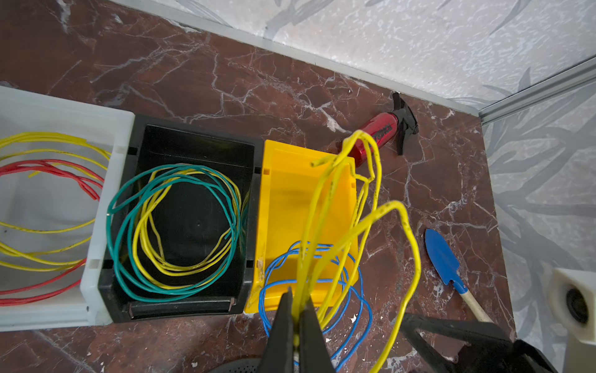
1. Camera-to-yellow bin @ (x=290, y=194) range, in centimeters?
From where the picture was taken, the yellow bin @ (x=290, y=194) is about 31.1 cm away.
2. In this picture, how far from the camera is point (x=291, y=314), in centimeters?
In this image, the depth of point (x=291, y=314) is roughly 7.8 cm.
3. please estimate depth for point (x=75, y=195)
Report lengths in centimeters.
The z-distance from the camera to point (x=75, y=195) is 22.4 cm.
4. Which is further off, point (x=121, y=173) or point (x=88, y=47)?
Between point (x=121, y=173) and point (x=88, y=47), the one lying at greater depth is point (x=88, y=47).
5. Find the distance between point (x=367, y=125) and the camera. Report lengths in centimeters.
The picture puts point (x=367, y=125) at a depth of 34.6 cm.
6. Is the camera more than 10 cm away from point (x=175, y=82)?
Yes
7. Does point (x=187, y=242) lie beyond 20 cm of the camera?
Yes
